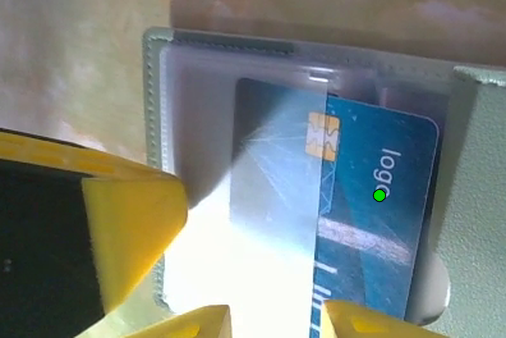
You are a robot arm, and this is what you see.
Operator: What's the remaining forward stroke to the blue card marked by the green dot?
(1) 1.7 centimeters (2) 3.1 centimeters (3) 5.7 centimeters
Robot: 2
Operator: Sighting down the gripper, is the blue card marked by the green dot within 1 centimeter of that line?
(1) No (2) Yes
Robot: 1
